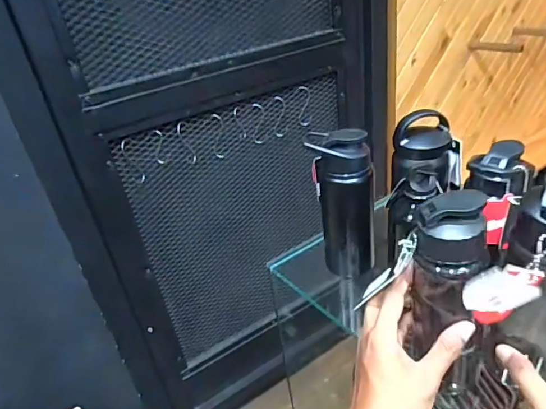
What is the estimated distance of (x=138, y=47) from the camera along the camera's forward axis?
103.2 cm

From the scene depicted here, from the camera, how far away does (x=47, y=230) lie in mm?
886

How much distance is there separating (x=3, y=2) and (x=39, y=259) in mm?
495

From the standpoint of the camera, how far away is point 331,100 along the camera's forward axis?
4.537 ft

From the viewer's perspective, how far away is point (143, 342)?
1341mm

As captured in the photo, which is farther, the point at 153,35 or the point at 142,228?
the point at 142,228

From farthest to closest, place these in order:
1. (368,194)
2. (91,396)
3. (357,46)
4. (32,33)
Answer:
1. (357,46)
2. (91,396)
3. (32,33)
4. (368,194)

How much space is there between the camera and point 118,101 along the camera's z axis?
40.84 inches

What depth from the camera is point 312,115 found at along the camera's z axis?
136.8 cm

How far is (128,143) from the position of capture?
3.538ft

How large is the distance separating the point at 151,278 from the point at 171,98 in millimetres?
509

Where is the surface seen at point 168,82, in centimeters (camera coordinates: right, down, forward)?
(-25.4, -29.7, 108.0)

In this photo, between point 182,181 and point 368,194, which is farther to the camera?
point 182,181

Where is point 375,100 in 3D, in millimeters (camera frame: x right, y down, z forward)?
(354, -356, 1489)

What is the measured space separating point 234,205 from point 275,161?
0.611ft

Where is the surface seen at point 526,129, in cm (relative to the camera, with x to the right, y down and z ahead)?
(122.9, -36.4, 207.1)

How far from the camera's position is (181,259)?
1311mm

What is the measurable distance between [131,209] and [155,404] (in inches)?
28.54

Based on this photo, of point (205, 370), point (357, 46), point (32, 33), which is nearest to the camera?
point (32, 33)

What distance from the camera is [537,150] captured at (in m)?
2.054

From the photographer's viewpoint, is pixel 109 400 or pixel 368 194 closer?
pixel 368 194

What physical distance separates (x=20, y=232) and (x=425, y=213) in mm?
810

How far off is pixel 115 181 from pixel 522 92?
177.8cm
